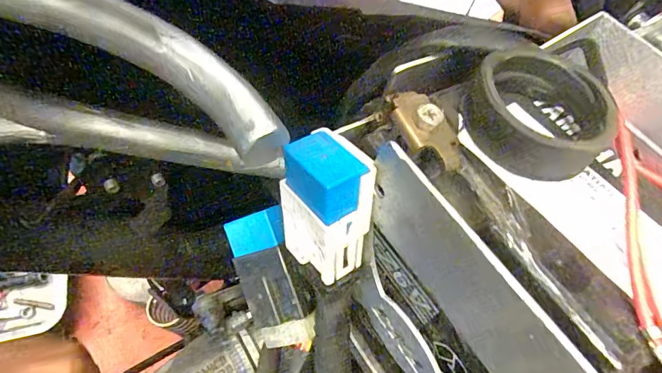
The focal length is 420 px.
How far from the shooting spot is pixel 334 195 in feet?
0.405

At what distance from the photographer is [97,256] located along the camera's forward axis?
0.278 meters

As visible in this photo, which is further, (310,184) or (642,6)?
(642,6)

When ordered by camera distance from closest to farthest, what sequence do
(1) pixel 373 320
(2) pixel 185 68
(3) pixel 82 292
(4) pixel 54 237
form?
(2) pixel 185 68
(1) pixel 373 320
(4) pixel 54 237
(3) pixel 82 292

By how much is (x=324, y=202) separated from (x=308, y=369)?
74 millimetres

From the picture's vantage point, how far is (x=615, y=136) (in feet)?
0.376

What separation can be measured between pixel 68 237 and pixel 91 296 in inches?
20.47

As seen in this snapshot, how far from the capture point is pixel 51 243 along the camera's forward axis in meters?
0.259

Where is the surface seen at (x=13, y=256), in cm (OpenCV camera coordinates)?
(-18.6, 4.1, 24.7)

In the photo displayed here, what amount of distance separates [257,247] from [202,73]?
0.230 ft

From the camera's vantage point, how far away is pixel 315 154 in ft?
0.417

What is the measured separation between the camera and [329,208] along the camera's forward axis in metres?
0.124

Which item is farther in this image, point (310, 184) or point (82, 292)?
point (82, 292)

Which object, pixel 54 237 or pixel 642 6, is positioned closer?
pixel 642 6

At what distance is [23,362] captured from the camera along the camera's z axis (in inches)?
6.92

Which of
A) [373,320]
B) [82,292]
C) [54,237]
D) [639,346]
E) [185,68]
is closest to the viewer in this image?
[639,346]

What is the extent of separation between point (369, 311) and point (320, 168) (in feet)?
0.203

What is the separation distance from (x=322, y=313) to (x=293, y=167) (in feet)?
0.189

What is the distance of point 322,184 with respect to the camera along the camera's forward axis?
125 millimetres

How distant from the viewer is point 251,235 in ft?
0.536

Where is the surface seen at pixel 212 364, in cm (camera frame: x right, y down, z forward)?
(-8.6, 13.0, 30.8)

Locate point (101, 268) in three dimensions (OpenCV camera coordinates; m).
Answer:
(-0.153, 0.055, 0.281)

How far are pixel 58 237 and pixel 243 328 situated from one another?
13.9cm
